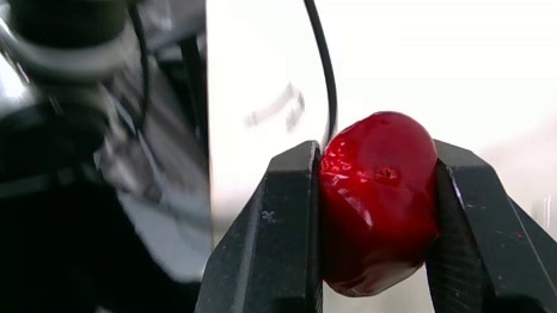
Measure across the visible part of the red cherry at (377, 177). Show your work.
Physical size ≈ 3.1 cm
Opposite edges: (376, 112), (381, 290)
Apparent size = √((381 - 376)² + (290 - 112)²) = 178 px
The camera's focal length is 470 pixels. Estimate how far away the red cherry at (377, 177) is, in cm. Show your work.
Depth = focal length · physical size / apparent size = 470 · 3.1 / 178 = 8.2 cm
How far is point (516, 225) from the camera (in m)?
0.065
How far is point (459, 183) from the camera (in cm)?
7.2
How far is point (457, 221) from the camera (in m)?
0.069
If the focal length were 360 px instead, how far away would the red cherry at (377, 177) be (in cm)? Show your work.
Depth = focal length · physical size / apparent size = 360 · 3.1 / 178 = 6.3 cm
